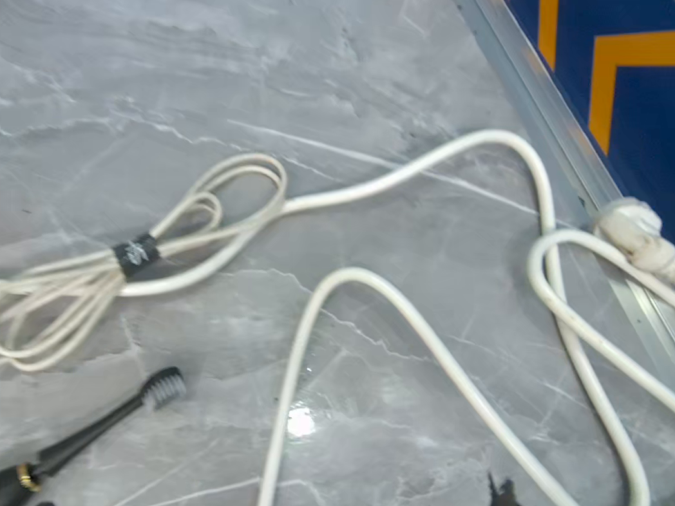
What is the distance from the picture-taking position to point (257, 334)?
0.784 feet

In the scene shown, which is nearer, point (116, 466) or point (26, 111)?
point (116, 466)

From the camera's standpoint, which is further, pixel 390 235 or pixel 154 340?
pixel 390 235

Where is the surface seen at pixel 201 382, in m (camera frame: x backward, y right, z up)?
(-0.224, -0.075, -0.066)

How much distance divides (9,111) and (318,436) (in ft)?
0.94

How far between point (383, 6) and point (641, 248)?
235 millimetres

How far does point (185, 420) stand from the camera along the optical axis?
8.49 inches

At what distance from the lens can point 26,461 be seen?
0.645 ft

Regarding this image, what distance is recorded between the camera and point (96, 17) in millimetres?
315

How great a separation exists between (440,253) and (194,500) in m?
0.19

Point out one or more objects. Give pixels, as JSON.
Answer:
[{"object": "thick white cord", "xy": [408, 317]}]

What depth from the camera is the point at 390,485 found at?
0.715 feet

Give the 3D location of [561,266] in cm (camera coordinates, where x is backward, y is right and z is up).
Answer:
(-27.9, 13.0, -0.9)

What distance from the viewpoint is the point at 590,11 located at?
0.36 metres

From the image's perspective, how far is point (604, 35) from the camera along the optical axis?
35.7cm

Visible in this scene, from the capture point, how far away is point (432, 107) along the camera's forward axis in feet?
1.04

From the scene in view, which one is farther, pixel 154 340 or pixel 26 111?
pixel 26 111

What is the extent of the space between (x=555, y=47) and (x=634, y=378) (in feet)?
0.88
